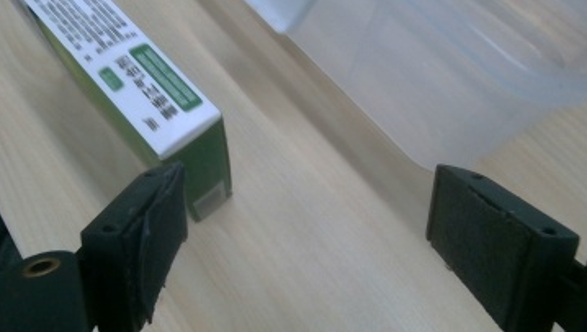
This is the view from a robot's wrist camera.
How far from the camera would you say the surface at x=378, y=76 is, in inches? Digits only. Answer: 9.0
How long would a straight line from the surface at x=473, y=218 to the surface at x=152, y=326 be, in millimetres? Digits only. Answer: 164
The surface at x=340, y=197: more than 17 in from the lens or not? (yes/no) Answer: No.
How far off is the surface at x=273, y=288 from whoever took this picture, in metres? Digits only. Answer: 0.195
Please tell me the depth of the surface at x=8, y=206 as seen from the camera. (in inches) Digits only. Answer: 7.5
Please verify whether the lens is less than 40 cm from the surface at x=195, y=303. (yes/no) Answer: Yes.
